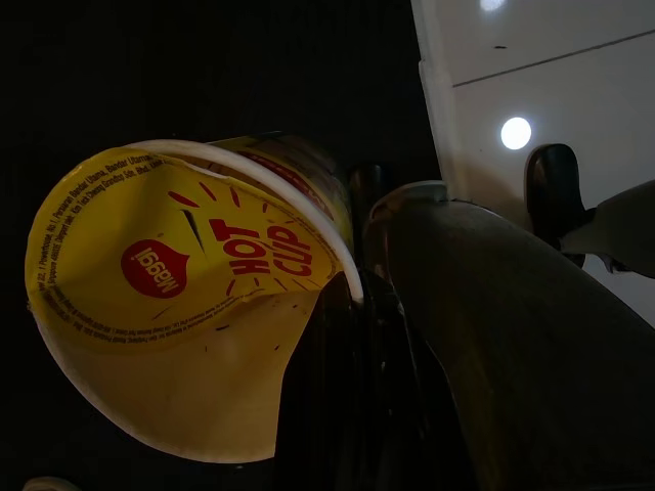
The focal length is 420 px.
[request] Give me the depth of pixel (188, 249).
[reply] 14 centimeters
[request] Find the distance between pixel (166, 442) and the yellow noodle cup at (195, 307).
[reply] 5 centimeters
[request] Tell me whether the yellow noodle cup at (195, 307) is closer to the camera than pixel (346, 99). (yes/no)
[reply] yes
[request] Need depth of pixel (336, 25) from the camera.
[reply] 55 centimeters
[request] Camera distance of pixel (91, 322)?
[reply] 12 centimeters
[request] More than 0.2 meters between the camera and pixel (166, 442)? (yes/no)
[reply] no
